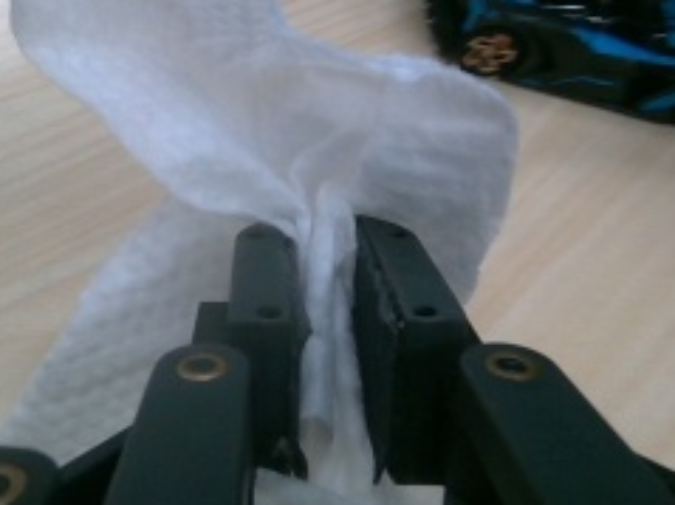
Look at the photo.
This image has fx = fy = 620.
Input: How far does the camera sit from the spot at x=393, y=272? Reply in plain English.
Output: 8.8 centimeters, roughly.
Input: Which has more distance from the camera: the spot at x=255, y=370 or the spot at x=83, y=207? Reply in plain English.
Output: The spot at x=83, y=207 is deeper.
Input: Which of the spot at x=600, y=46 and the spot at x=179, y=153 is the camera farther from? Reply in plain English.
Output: Looks like the spot at x=600, y=46.
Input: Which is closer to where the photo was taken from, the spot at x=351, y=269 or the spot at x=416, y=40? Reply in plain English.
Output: That would be the spot at x=351, y=269.
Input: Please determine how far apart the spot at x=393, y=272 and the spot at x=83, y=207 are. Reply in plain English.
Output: roughly 9.8 centimeters
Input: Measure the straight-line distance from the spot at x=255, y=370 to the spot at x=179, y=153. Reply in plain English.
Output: My estimate is 5.4 centimeters.
